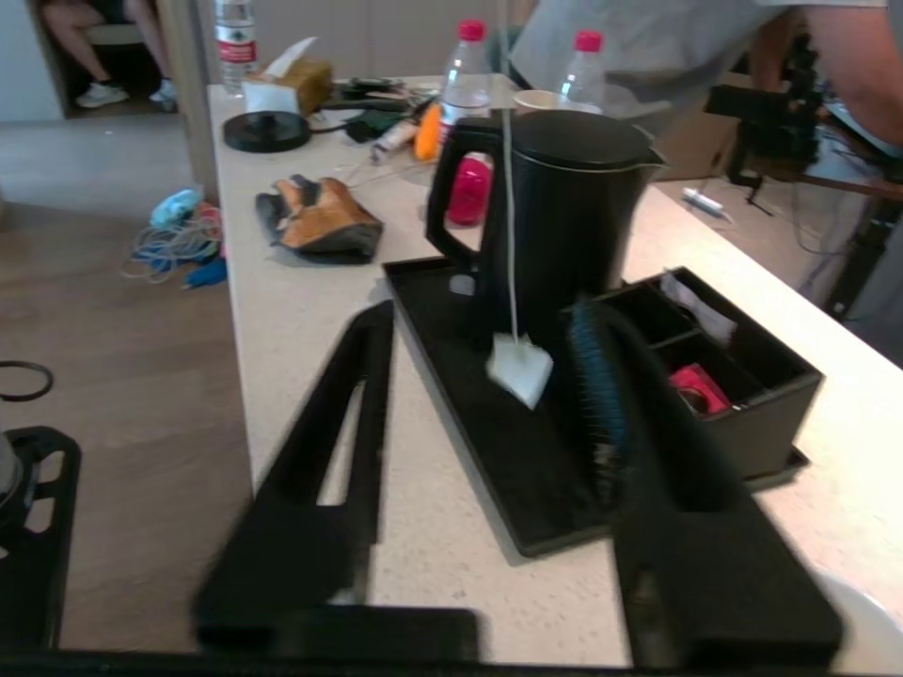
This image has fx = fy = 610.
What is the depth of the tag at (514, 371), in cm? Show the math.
Real size ≈ 4.5 cm
Endpoints: (503, 387), (534, 345)
Size in pixels = √((534 - 503)² + (387 - 345)²) = 52 px
Depth = focal length · real size / size in pixels = 610 · 4.5 / 52 = 52.8 cm
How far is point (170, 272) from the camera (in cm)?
210.6
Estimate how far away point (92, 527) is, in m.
1.320
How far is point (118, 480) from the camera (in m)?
1.420
